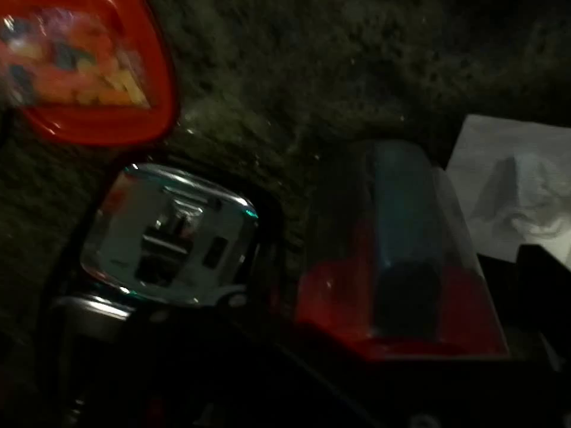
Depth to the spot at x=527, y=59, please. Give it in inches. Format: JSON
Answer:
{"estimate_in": 13.7}
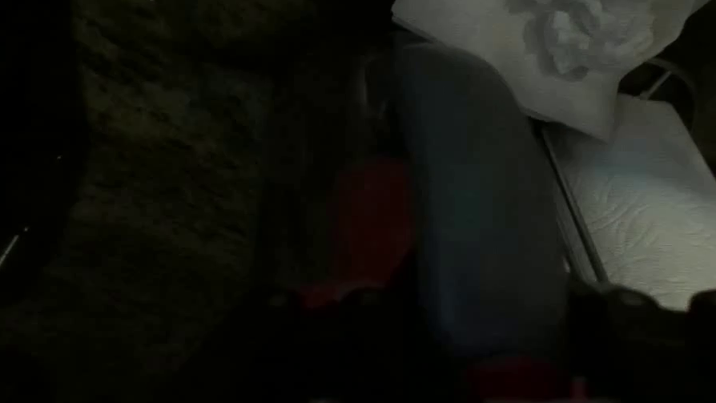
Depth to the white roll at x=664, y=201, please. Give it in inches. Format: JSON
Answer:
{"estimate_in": 11.4}
